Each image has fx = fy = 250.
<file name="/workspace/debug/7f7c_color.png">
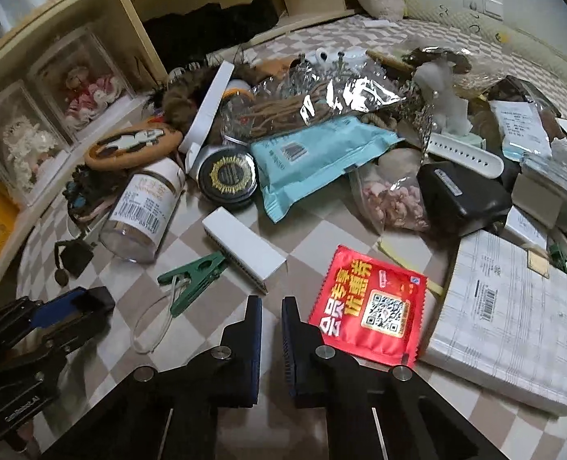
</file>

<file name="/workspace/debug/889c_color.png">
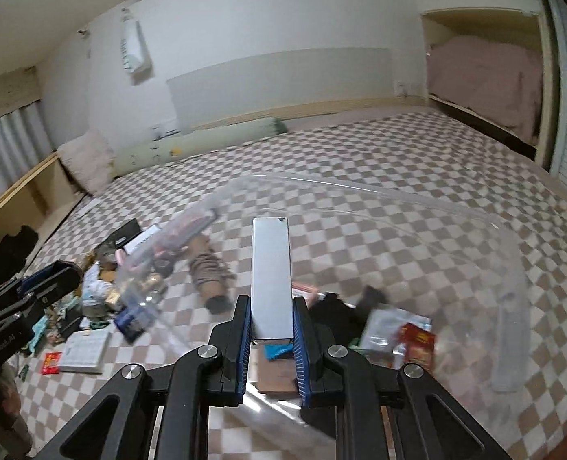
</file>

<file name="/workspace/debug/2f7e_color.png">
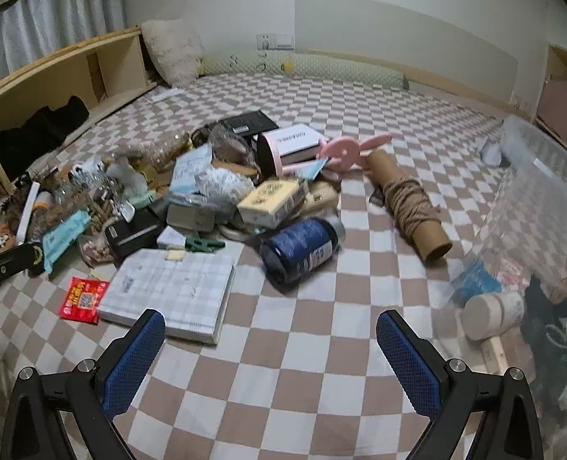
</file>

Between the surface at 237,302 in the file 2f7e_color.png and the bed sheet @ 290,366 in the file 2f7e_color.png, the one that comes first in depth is the bed sheet @ 290,366 in the file 2f7e_color.png.
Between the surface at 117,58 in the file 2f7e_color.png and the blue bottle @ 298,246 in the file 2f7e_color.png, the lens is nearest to the blue bottle @ 298,246 in the file 2f7e_color.png.
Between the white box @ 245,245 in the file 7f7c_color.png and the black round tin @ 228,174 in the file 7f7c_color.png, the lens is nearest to the white box.
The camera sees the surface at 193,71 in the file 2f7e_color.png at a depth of 85.4 cm.
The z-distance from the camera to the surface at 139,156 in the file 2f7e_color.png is 33.2 cm.
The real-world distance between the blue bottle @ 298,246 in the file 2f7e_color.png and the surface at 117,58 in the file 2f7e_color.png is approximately 109.1 cm.
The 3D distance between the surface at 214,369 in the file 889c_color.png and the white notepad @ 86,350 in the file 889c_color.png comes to 50.1 cm.
